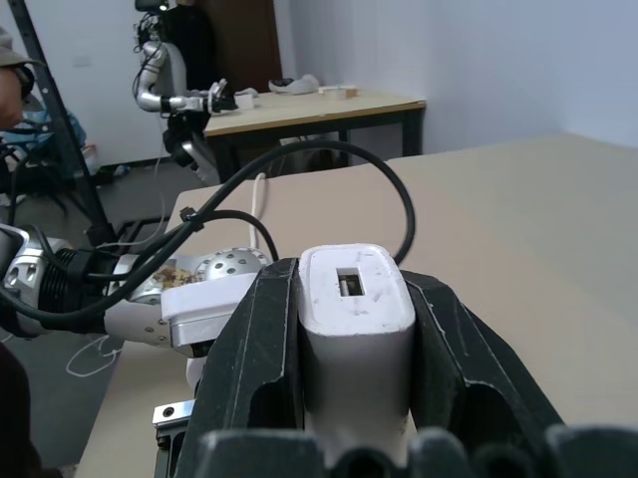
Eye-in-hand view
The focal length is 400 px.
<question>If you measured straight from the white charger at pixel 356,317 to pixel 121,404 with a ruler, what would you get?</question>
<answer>The distance from the white charger at pixel 356,317 to pixel 121,404 is 28.2 centimeters.</answer>
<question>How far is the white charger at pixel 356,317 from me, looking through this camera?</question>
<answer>From the viewpoint of this photo, the white charger at pixel 356,317 is 7.2 centimeters away.</answer>
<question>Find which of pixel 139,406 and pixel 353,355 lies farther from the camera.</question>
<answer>As for pixel 139,406 and pixel 353,355, the farther away is pixel 139,406.</answer>
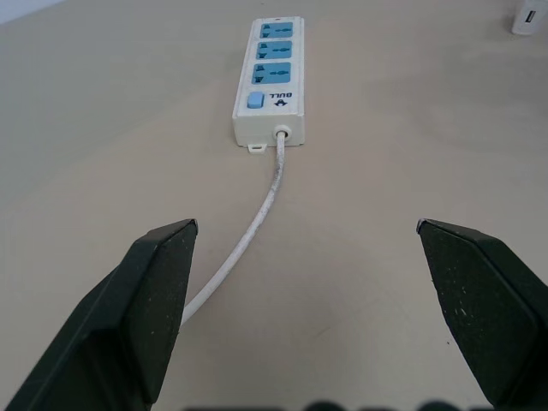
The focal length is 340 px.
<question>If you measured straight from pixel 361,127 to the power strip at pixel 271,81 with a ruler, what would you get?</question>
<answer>The distance from pixel 361,127 to the power strip at pixel 271,81 is 8.1 centimeters.</answer>
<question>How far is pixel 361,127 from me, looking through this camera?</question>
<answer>From the viewpoint of this photo, pixel 361,127 is 27.3 centimeters away.</answer>
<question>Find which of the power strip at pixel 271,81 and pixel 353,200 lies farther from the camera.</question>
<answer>As for the power strip at pixel 271,81 and pixel 353,200, the farther away is the power strip at pixel 271,81.</answer>
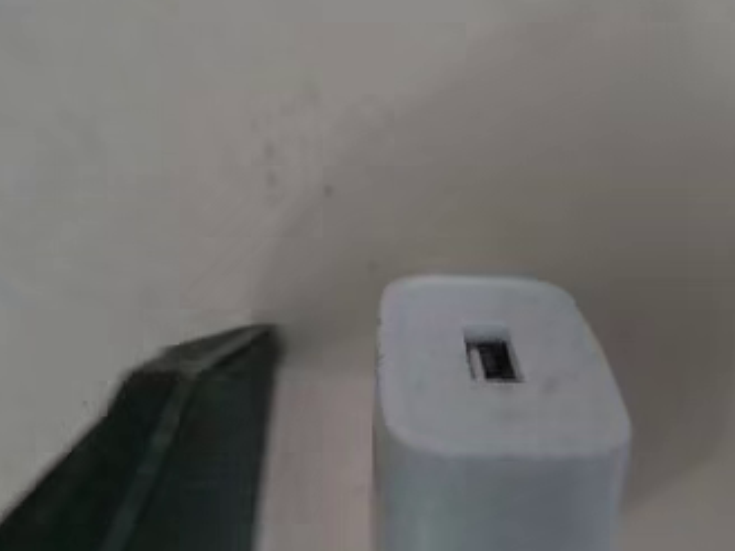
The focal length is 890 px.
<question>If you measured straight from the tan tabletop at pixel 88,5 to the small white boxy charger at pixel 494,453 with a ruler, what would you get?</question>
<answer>The distance from the tan tabletop at pixel 88,5 to the small white boxy charger at pixel 494,453 is 6.4 centimeters.</answer>
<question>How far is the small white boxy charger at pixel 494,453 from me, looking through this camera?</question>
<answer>From the viewpoint of this photo, the small white boxy charger at pixel 494,453 is 7.7 centimeters away.</answer>
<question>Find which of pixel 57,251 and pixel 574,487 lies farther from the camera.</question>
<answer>As for pixel 57,251 and pixel 574,487, the farther away is pixel 57,251.</answer>
